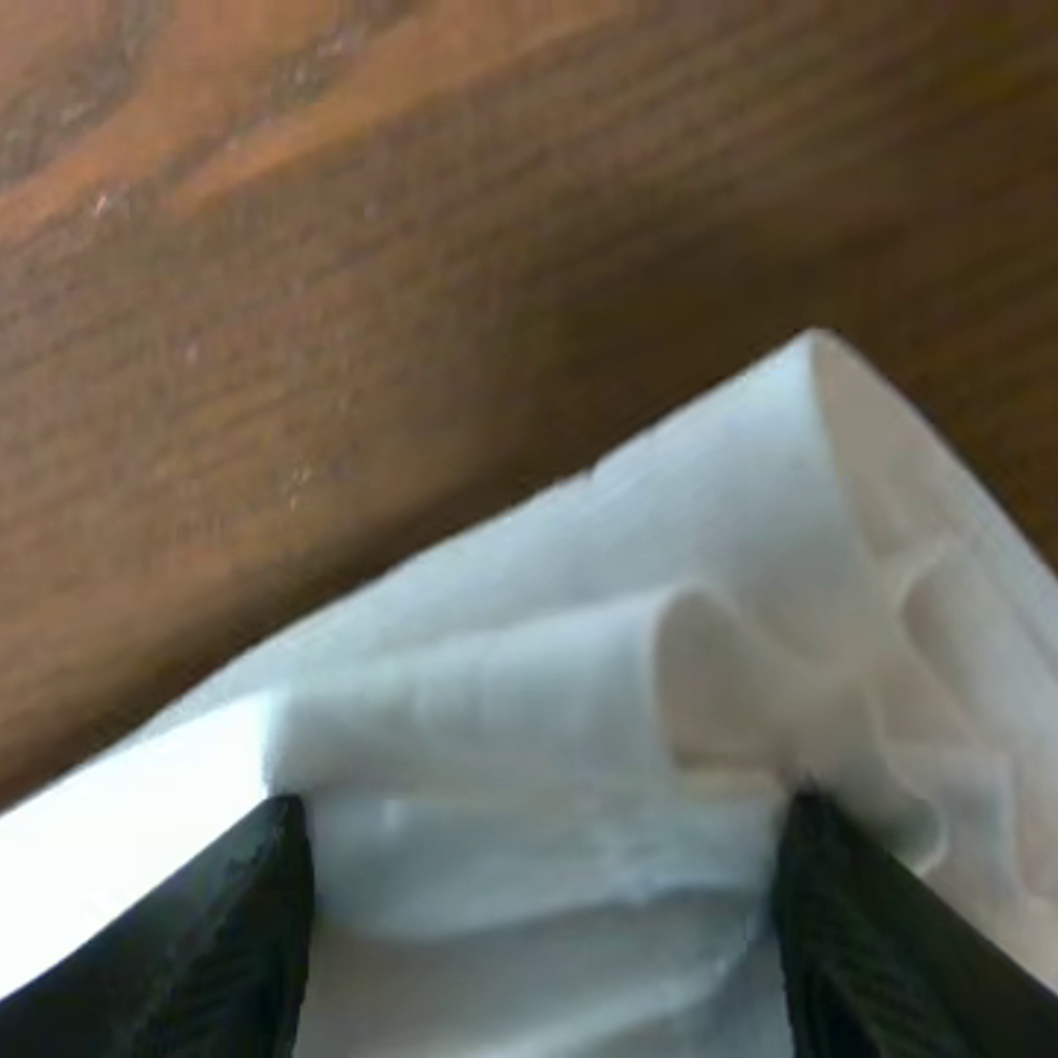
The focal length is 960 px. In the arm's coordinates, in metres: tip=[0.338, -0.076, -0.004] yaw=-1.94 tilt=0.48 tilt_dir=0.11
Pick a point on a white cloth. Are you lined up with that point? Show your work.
White cloth: pixel (765, 615)
Going straight down, the gripper lands at: (552, 867)
Offset right in the image ≈ 0.021 m
Offset up in the image ≈ 0.026 m
Image right, in the arm's axes = (cos(yaw), sin(yaw)) = (cos(-1.94), sin(-1.94)) = (-0.361, -0.933)
Image up, in the arm's axes = (-sin(yaw), cos(yaw)) = (0.933, -0.361)
Move = offset right × image right + offset up × image up = 0.021 × (-0.361, -0.933) + 0.026 × (0.933, -0.361) = (0.017, -0.029) m
Target = tip + move = (0.338, -0.076) + (0.017, -0.029) = (0.355, -0.105) m
Distance to move = √(0.017² + (-0.029)²) = 0.034 m
Lined up (within 0.02 m)? 0.034 ≥ 0.02, so no
